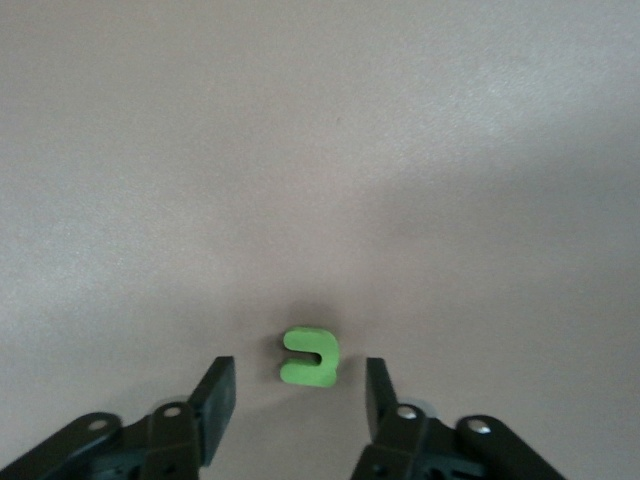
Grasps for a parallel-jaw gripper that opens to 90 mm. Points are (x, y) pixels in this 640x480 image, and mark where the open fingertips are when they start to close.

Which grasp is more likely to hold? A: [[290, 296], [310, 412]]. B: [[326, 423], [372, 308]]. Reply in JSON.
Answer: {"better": "A", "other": "slips"}

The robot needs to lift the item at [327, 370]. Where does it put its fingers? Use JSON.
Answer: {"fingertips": [[258, 349], [362, 357]]}

